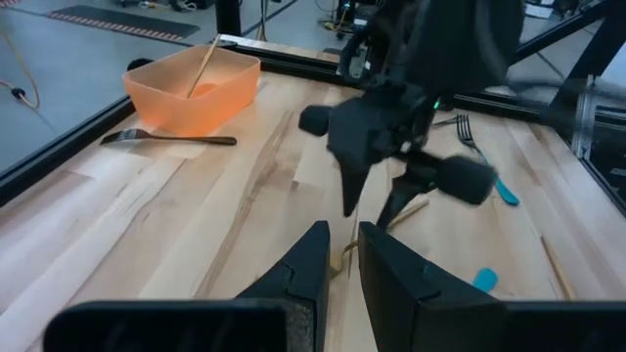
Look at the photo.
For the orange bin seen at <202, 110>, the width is 19.7 cm.
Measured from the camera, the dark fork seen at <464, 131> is 55.7 cm away.
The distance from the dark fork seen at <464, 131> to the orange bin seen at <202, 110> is 43.5 cm.
